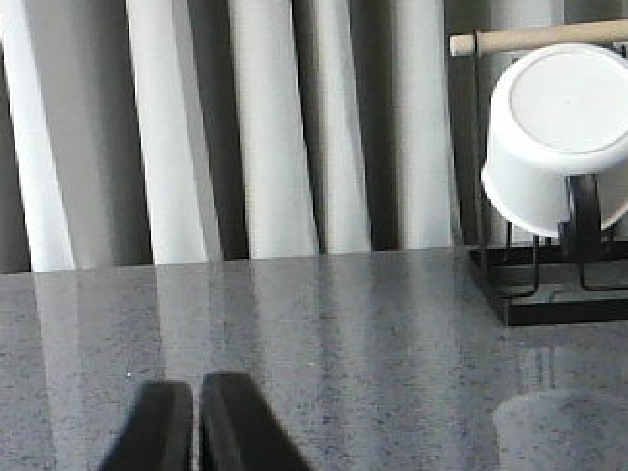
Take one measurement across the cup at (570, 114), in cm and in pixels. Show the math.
True size: about 11.9 cm
Opposite edges: (543, 236), (586, 46)
Size in the image = sqrt((586 - 543)^2 + (236 - 46)^2) = 195 px
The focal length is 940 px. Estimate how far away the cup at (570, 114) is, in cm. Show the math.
Depth = focal length * true size / size in the image = 940 * 11.9 / 195 = 57.4 cm
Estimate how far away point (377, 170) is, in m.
0.808
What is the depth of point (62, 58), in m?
0.797
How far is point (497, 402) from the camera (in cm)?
49.3
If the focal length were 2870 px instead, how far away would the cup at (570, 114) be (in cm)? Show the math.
Depth = focal length * true size / size in the image = 2870 * 11.9 / 195 = 175.1 cm
